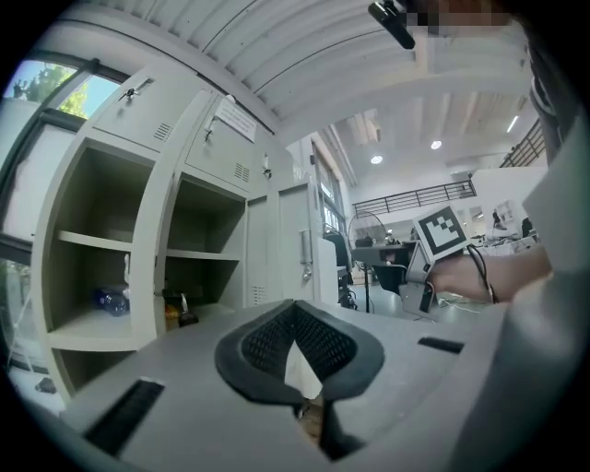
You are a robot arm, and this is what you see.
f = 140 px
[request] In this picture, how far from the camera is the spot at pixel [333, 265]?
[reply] 41.5 inches
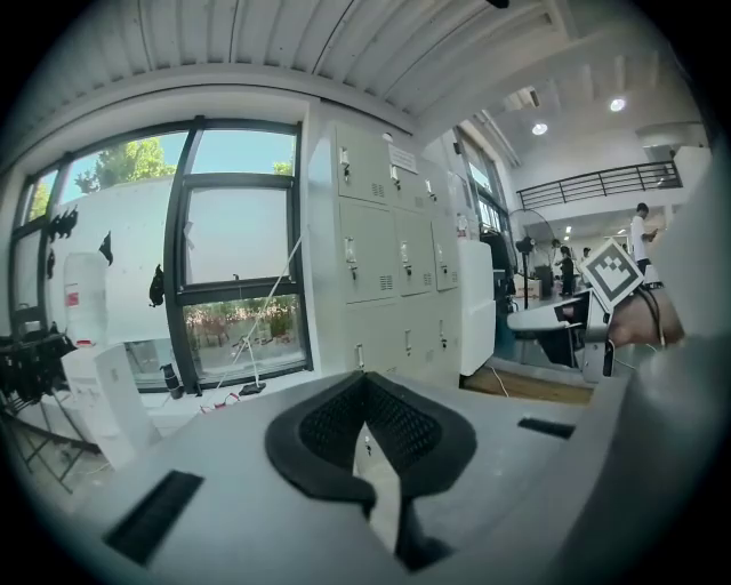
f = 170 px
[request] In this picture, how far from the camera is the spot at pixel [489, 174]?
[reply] 151.9 inches
